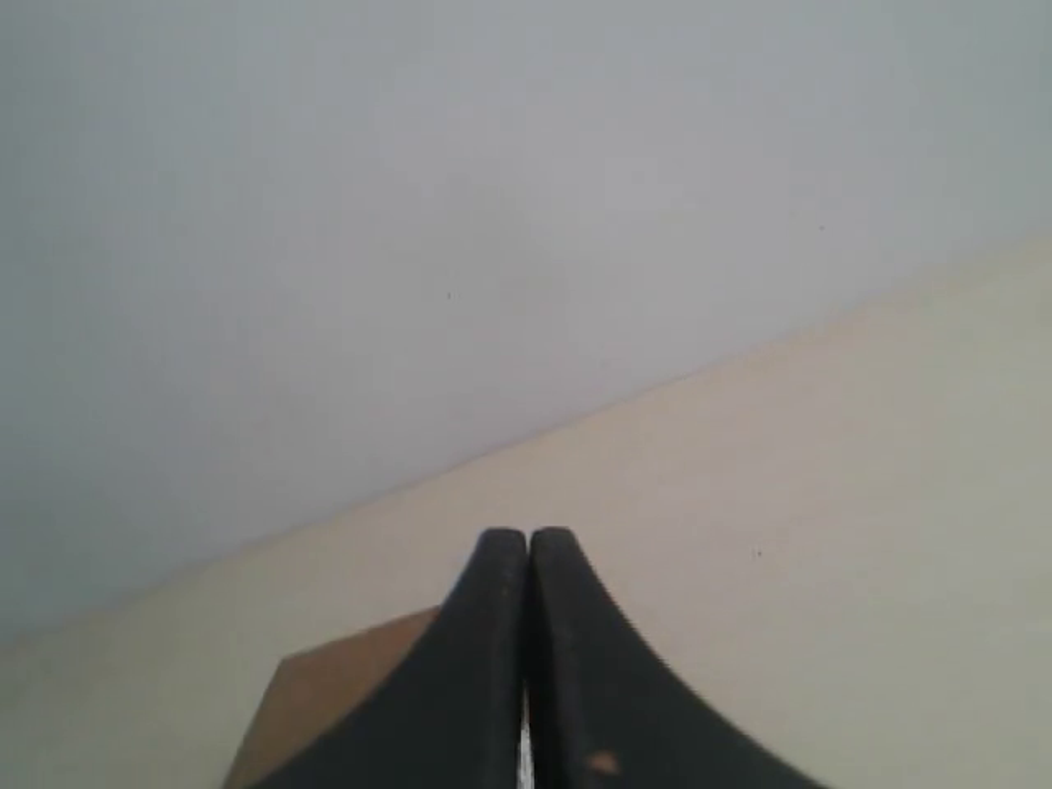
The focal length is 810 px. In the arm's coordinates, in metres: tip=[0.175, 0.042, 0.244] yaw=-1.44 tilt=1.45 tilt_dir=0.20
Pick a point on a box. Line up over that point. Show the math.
Box: at (331, 692)
Going straight down, the gripper lands: below the image
Error right in the image ≈ -0.205 m
Error up in the image ≈ 0.188 m
Image right, in the arm's axes = (cos(yaw), sin(yaw)) = (cos(-1.44), sin(-1.44)) = (0.130, -0.991)
Image up, in the arm's axes = (-sin(yaw), cos(yaw)) = (0.991, 0.130)
Move = error right · image right + error up · image up = -0.205 · (0.130, -0.991) + 0.188 · (0.991, 0.130) = (0.160, 0.228) m
Goal = tip + move = (0.175, 0.042) + (0.160, 0.228) = (0.335, 0.270) m
Distance to move = √(0.160² + 0.228²) = 0.279 m
Lined up already (within 0.02 m)? 0.279 ≥ 0.02, so no
